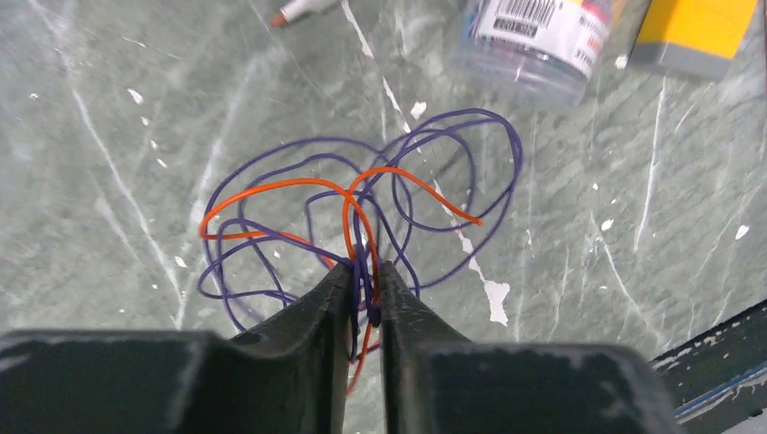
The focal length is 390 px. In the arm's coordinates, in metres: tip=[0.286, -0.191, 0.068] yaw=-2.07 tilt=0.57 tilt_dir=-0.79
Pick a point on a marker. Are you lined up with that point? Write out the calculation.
Marker: pixel (280, 20)
Spot straight below the gripper: (349, 212)
Offset right in the picture ~ -0.029 m
Offset up in the picture ~ 0.090 m
Picture right, in the arm's axes = (cos(yaw), sin(yaw)) = (cos(-2.07), sin(-2.07)) = (-0.479, -0.878)
Picture up, in the arm's axes = (-sin(yaw), cos(yaw)) = (0.878, -0.479)
Move = offset right * picture right + offset up * picture up = -0.029 * (-0.479, -0.878) + 0.090 * (0.878, -0.479) = (0.093, -0.018) m
Target = tip + move = (0.286, -0.191) + (0.093, -0.018) = (0.379, -0.209) m
Length of the move = sqrt(0.093**2 + (-0.018)**2) = 0.095 m
Lined up (within 0.02 m)? 0.095 >= 0.02, so no
